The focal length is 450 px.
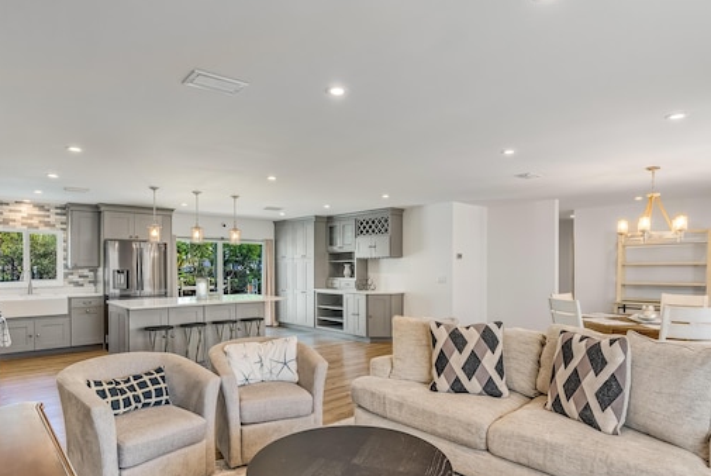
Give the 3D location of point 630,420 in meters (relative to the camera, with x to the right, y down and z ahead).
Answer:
(1.54, 1.03, 2.47)

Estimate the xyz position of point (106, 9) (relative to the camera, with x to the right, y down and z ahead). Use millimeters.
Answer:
(-1026, -937, 1917)

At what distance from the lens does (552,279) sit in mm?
7747

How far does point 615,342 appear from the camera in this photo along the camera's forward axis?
2.57 metres

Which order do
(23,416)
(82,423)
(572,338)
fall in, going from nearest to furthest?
1. (23,416)
2. (82,423)
3. (572,338)

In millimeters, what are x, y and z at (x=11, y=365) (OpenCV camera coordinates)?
(-4767, 1776, 6177)

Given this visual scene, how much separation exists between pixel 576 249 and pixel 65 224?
29.7 ft

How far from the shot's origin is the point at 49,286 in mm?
7555

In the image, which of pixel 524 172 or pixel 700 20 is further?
pixel 524 172

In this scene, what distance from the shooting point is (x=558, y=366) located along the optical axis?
2.81m

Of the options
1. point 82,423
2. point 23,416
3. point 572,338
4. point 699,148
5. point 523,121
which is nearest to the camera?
point 23,416

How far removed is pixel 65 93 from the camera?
9.27 feet

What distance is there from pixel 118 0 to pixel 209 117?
4.68 ft

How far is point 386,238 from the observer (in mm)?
8300

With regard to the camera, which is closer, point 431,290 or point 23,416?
point 23,416

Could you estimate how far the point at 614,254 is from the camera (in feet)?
25.7

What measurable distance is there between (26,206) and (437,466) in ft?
26.6

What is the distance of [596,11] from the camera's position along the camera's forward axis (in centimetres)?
195

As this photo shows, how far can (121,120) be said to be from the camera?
3321 mm

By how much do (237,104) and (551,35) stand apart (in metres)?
1.90

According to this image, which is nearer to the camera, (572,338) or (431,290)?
(572,338)

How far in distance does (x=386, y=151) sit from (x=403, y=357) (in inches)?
73.8

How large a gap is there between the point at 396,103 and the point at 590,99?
1234 millimetres
